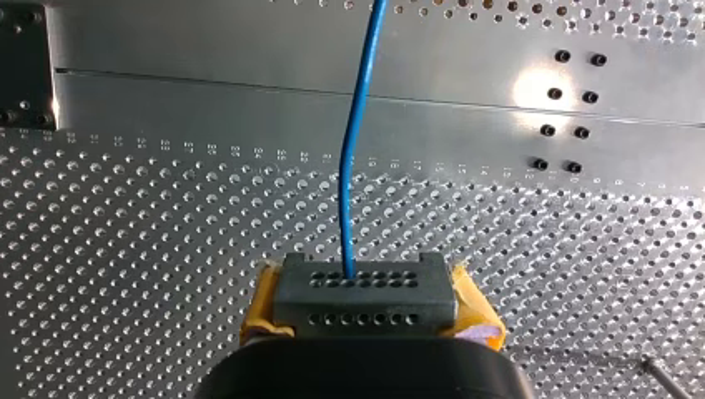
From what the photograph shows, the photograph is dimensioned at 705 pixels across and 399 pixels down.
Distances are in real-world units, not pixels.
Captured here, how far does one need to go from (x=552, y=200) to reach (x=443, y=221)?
9.9 centimetres

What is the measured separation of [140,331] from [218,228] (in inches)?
5.34

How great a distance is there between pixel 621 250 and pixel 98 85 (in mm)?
485

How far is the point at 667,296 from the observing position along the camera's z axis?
48.1 cm

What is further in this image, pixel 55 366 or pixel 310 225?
pixel 55 366

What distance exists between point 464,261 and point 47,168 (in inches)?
15.08

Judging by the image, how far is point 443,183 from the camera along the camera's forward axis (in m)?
0.45

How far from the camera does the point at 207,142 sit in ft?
1.42

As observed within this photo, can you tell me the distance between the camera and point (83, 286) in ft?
1.56

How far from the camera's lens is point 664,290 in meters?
0.48

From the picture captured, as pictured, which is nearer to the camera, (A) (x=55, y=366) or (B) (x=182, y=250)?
(B) (x=182, y=250)

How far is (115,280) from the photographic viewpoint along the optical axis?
1.553 ft

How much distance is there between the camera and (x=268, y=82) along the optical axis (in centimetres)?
41.9

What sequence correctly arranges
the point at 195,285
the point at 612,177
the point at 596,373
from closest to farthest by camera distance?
the point at 612,177 → the point at 195,285 → the point at 596,373

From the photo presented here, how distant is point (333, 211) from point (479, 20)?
201 mm

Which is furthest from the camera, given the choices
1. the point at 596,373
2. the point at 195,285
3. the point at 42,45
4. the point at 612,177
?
the point at 596,373

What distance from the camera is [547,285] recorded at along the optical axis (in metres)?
0.48

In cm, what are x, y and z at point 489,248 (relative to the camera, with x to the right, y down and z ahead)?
(12.5, 3.2, 46.5)

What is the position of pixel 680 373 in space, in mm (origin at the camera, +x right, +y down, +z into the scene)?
(331, 162, 508)

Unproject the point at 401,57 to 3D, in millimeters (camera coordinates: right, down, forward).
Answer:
(38, -129, 413)

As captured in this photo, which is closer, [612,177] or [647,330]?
[612,177]

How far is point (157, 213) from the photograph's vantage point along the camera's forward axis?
1.487 feet

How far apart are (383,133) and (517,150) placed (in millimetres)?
119
